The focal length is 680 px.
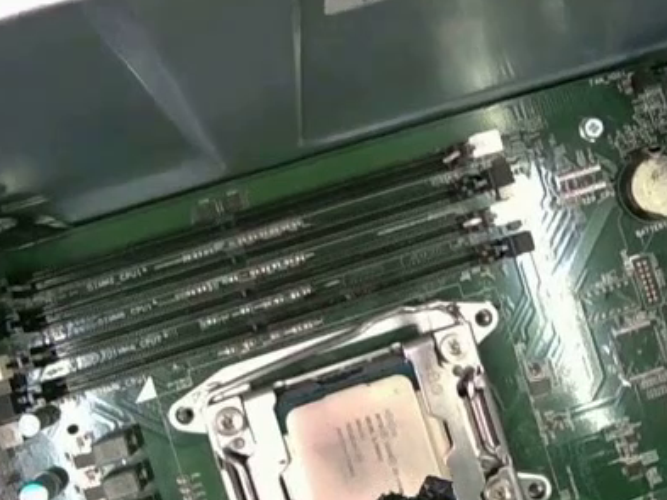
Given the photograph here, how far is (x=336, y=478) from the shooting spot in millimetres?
196

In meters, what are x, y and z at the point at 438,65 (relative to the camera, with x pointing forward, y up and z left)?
(0.156, 0.043, -0.025)

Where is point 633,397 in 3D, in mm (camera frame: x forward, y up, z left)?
(209, -47, -96)

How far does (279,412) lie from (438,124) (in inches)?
3.93

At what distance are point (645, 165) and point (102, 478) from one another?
0.19 metres

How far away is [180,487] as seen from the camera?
0.659ft

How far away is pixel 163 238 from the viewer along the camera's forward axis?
0.20 meters

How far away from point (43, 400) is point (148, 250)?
0.05m

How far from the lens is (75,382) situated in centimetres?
20.0

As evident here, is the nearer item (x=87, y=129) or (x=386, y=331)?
(x=87, y=129)

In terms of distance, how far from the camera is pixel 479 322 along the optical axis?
0.21 metres

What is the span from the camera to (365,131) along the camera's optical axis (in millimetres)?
202

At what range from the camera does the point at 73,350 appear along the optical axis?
0.654 ft

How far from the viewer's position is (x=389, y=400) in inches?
7.77

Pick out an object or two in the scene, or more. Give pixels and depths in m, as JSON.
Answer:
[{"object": "cpu", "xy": [358, 451], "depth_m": 0.196}]

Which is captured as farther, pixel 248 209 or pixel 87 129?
pixel 248 209

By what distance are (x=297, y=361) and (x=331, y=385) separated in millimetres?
12

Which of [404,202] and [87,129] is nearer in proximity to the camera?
[87,129]
